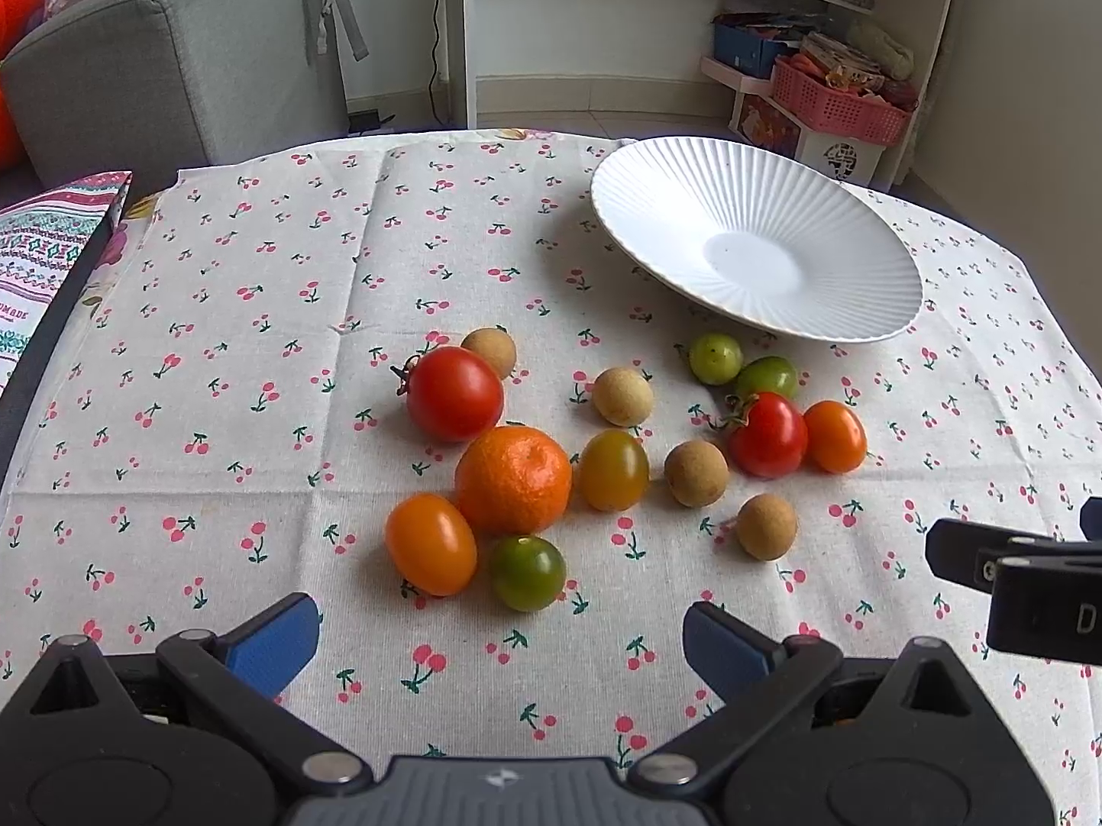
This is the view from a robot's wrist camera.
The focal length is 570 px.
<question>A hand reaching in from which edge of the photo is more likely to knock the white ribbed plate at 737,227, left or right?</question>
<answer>right</answer>
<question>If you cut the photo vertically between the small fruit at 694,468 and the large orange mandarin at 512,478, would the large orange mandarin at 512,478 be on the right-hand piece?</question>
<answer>no</answer>
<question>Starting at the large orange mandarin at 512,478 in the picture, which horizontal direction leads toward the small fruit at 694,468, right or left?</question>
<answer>right</answer>
